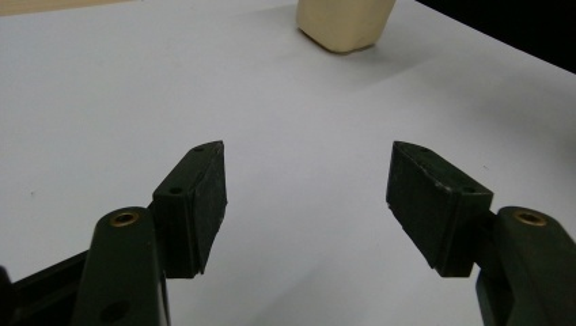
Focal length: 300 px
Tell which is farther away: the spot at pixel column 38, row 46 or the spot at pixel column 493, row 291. The spot at pixel column 38, row 46.
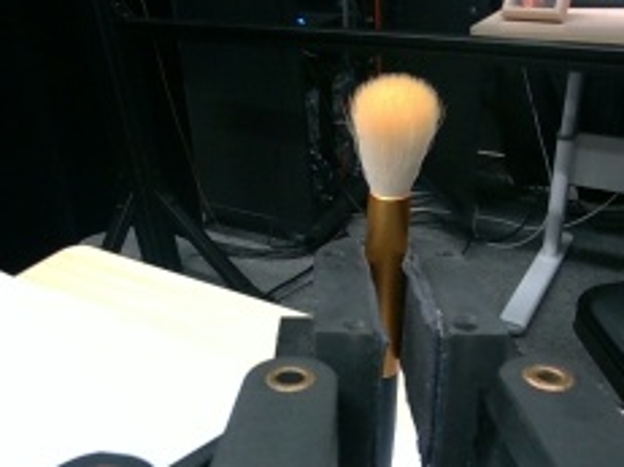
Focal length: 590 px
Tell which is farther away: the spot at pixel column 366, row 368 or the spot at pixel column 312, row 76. The spot at pixel column 312, row 76.
